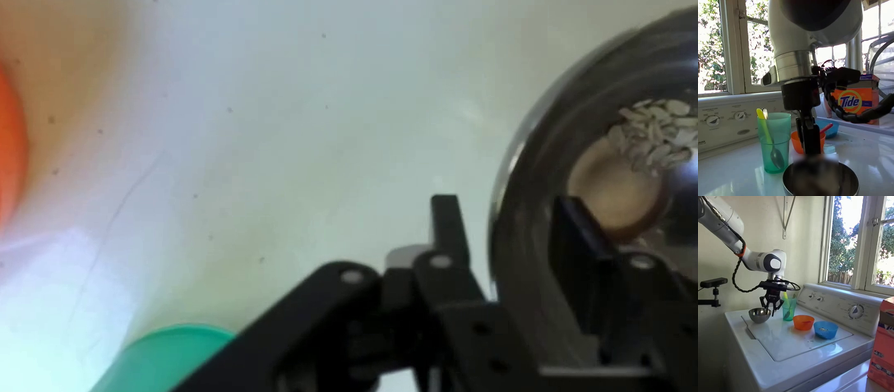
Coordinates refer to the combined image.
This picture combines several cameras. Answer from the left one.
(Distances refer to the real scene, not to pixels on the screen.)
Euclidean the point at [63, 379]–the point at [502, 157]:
17.5 cm.
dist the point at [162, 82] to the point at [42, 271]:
7.8 cm.
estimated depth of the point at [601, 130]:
18.7 cm.
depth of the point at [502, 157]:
20.5 cm.
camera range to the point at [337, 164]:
20.6 cm.
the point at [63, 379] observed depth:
22.7 cm.
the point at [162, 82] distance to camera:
19.7 cm.
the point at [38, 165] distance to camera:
20.4 cm.
